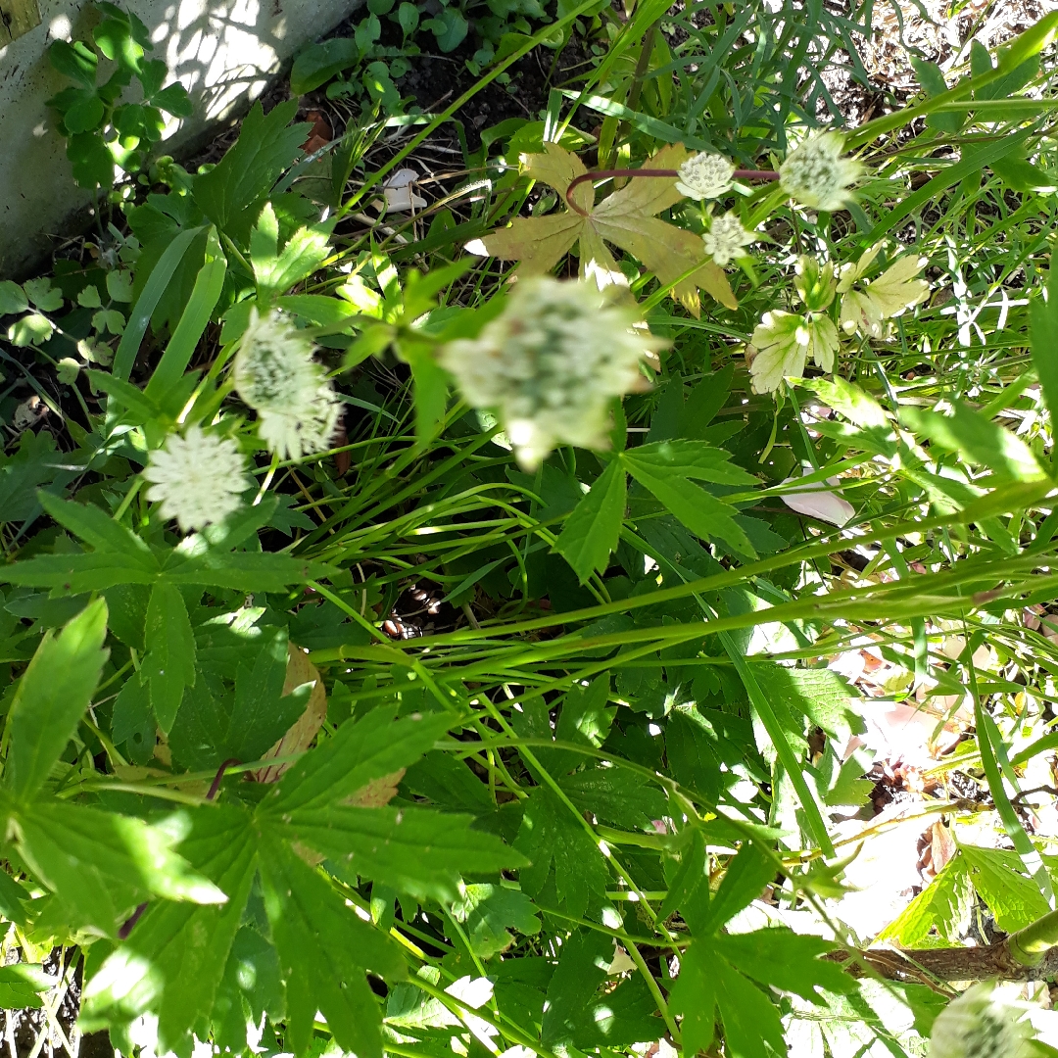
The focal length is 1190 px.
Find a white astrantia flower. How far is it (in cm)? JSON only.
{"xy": [553, 365], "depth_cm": 19.9}
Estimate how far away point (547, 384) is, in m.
0.199
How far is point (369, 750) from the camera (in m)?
0.264
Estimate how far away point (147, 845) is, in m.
0.242
